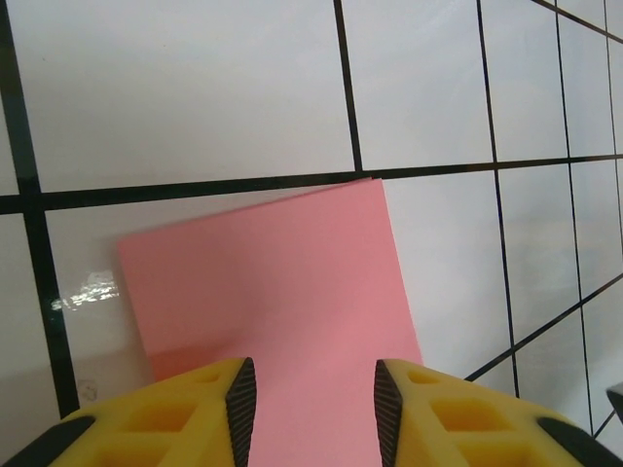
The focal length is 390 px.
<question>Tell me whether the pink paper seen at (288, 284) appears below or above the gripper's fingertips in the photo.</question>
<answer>above</answer>
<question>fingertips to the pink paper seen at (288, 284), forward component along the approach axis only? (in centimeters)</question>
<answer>3.5 cm</answer>
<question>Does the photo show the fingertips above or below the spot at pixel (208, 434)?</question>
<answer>above</answer>
